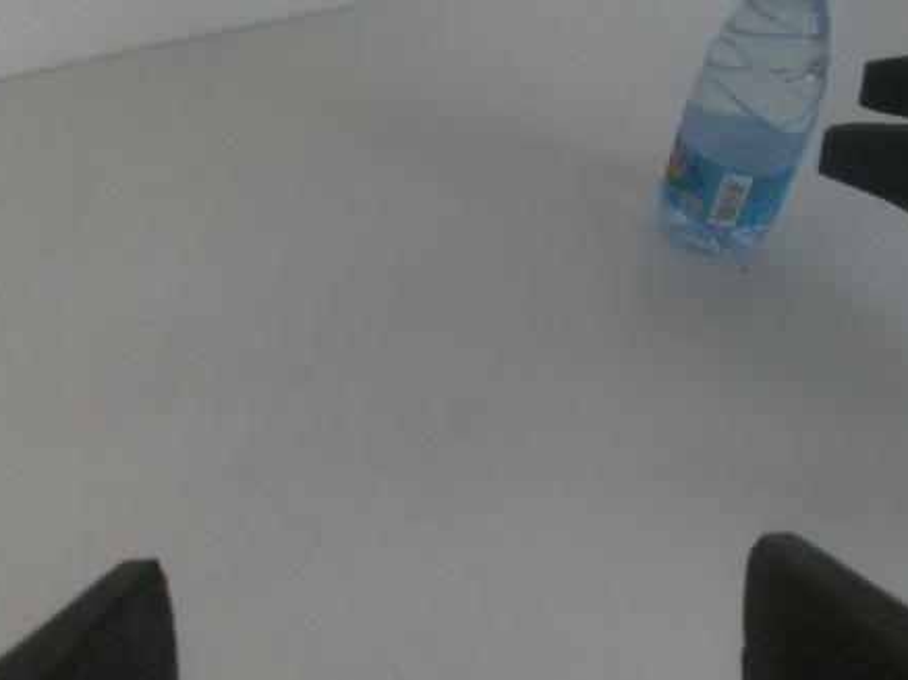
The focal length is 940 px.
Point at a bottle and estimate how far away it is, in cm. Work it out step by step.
Pixel: (757, 92)
Opposite edges: (689, 102), (807, 141)
Apparent span = sqrt((807 - 689)^2 + (141 - 102)^2) = 124 px
Actual span: about 6.0 cm
Depth = focal length * actual span / apparent span = 940 * 6.0 / 124 = 45.5 cm
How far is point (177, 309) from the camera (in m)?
0.475
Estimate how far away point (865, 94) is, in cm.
46.3
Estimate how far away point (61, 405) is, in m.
0.430
